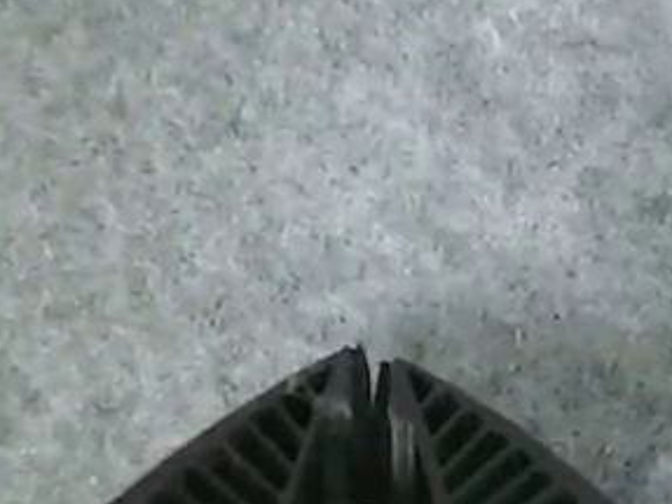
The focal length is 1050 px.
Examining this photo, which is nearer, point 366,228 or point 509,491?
point 509,491

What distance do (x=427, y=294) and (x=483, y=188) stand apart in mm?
18

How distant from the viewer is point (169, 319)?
0.485 feet

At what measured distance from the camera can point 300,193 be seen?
5.99 inches

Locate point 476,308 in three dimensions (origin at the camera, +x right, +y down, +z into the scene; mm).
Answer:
(20, 8, 151)

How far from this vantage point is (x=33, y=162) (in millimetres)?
151

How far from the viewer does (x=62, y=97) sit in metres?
0.15

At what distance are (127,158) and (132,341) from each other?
26 millimetres

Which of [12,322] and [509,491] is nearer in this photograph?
[509,491]

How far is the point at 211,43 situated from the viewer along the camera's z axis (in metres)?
0.15

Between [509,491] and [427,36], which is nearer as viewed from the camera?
[509,491]

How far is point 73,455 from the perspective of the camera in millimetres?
144

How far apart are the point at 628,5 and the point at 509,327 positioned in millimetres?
55

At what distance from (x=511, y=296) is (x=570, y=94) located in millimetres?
33

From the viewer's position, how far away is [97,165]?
0.496ft

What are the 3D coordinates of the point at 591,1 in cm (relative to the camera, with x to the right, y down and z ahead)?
(4.0, -3.9, 16.1)

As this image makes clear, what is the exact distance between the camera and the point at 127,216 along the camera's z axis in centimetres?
15.0

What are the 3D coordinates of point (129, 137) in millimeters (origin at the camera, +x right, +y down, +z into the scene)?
(-29, -16, 152)

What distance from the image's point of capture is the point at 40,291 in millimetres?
148

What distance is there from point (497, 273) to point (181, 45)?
0.185ft

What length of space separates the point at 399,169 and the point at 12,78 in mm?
55
